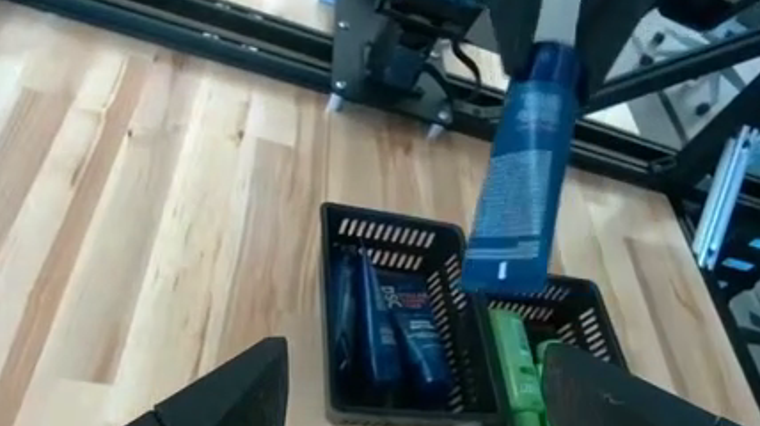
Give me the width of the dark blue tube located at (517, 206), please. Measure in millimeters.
30 millimeters
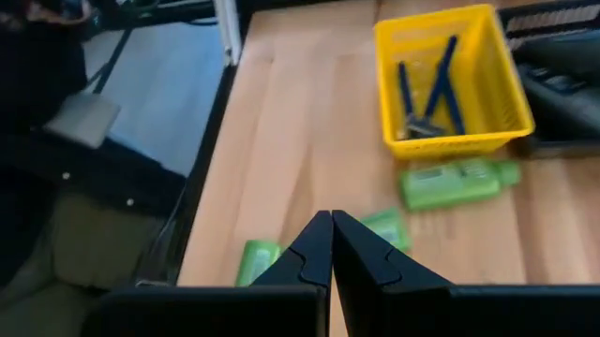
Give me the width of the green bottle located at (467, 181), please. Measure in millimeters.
34 millimeters
